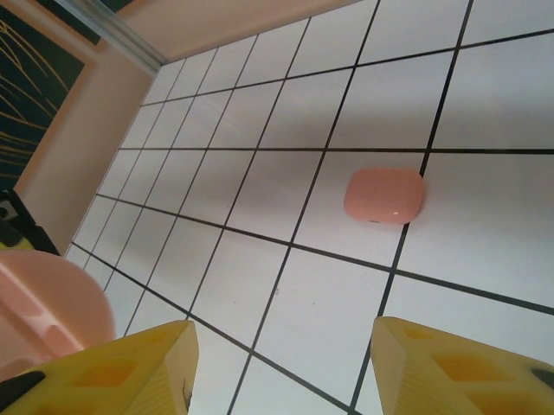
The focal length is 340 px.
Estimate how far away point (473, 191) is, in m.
0.237
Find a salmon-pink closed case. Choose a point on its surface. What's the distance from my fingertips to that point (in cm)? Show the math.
Where the fingertips would meet: pixel (284, 337), depth ≈ 9.3 cm
Salmon-pink closed case: pixel (385, 195), depth ≈ 25.4 cm
Forward = object depth − fingertip depth = 25.4 − 9.3 = 16.1 cm
Right of the fingertips ≈ 7.9 cm
Down from the fingertips ≈ -4.6 cm
Total distance = √(forward² + right² + down²) = √(16.1² + 7.9² + (-4.6)²) = 18.5 cm
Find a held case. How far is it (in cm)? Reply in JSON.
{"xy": [43, 303], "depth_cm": 8.4}
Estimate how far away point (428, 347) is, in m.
0.071
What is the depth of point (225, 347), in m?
0.317
